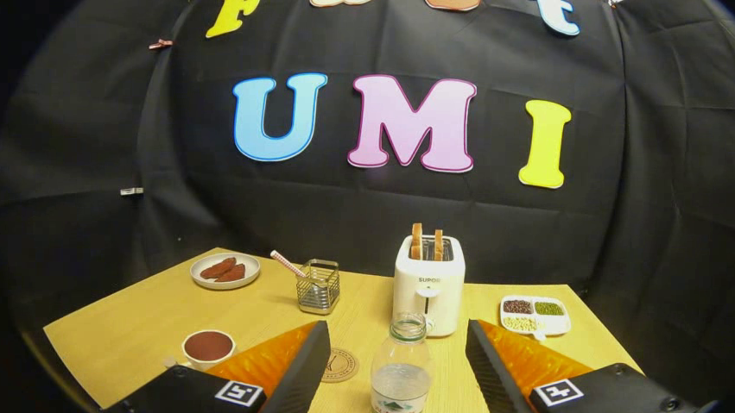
Prompt: How far off is the round brown coaster at <340, 364> from whoever took this picture in centimeters? Answer in a sentence.
Response: The camera's distance to the round brown coaster at <340, 364> comes out to 36.3 centimeters.

Prompt: In three-dimensional space, how far apart are the white toaster at <430, 284> and the white cup at <208, 348> in centimeters? Answer in a sentence.
Response: distance from the white toaster at <430, 284> to the white cup at <208, 348> is roughly 36.4 centimeters

Prompt: Depth comparison between the surface at <247, 303> and the white cup at <208, 348>: which is farther? Answer in a sentence.
Response: Ranking the surface at <247, 303> and the white cup at <208, 348> by depth, the farther comes out as the surface at <247, 303>.

Prompt: Give me the depth of the white toaster at <430, 284>. (in centimeters) Answer in a sentence.
Response: The scene depth at the white toaster at <430, 284> is 42.8 centimeters.

Prompt: How far back from the lens is the surface at <612, 260> in centimeters? Answer in a sentence.
Response: The camera is separated from the surface at <612, 260> by 68.6 centimeters.

Prompt: depth from camera for the surface at <275, 164>
(in centimeters) Answer in a sentence.
Response: The surface at <275, 164> has a depth from the camera of 82.7 centimeters.

Prompt: How far into the scene is the surface at <304, 70>, counting from the camera in centimeters? Answer in a sentence.
Response: The camera sees the surface at <304, 70> at a depth of 76.3 centimeters.

Prompt: Please report the distance between the lens and the surface at <535, 137>. (in centimeters) Answer in a sentence.
Response: The distance from the camera to the surface at <535, 137> is 68.7 centimeters.

